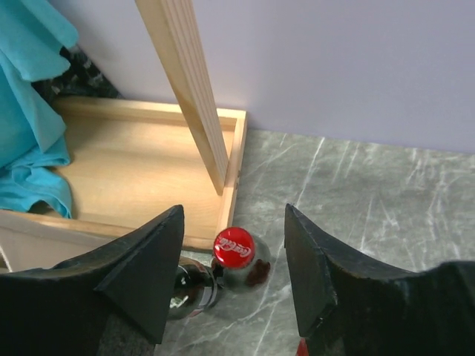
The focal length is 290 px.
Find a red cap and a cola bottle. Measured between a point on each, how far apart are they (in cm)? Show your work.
Red cap: pixel (234, 248), depth ≈ 18.9 cm
Cola bottle: pixel (195, 291), depth ≈ 26.9 cm
Gap across the image ≈ 7.1 cm
Depth gap = 26.9 − 18.9 = 8.0 cm
Distance = √(gap across the image² + depth gap²) = √(7.1² + 8.0²) = 10.7 cm
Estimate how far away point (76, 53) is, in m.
0.430
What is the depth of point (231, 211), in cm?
45.1
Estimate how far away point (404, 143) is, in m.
0.516
